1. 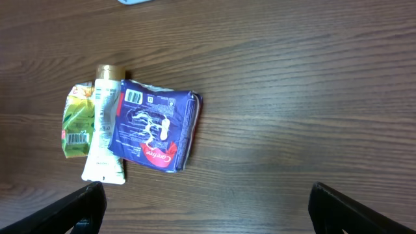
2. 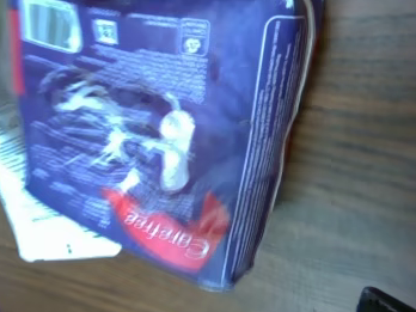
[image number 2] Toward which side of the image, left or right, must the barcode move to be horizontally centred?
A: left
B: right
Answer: B
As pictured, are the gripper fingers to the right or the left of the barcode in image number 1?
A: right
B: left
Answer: A
